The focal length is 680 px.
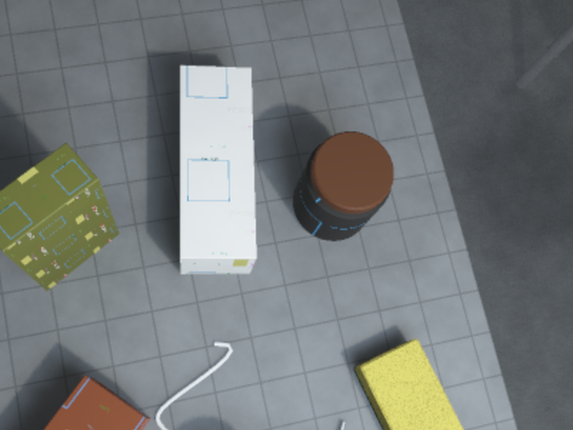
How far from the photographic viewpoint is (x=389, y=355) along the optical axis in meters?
0.670

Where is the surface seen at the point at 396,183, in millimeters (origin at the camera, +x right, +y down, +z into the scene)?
(123, -34, 761)

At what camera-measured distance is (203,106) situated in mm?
677

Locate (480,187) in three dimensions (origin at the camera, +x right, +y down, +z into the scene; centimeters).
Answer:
(45.0, -6.1, 157.8)

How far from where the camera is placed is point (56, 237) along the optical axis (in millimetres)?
575

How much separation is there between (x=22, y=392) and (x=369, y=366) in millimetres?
339

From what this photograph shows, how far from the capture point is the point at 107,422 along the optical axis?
1.912 ft

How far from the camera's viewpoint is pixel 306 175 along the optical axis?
0.652 metres

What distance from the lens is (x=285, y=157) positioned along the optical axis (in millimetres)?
751

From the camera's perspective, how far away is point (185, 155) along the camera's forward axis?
2.164 feet

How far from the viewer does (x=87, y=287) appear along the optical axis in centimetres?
68.0

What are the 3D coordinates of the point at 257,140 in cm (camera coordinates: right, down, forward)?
(-3.1, -8.1, 75.2)

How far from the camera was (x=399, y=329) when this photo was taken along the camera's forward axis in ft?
2.340
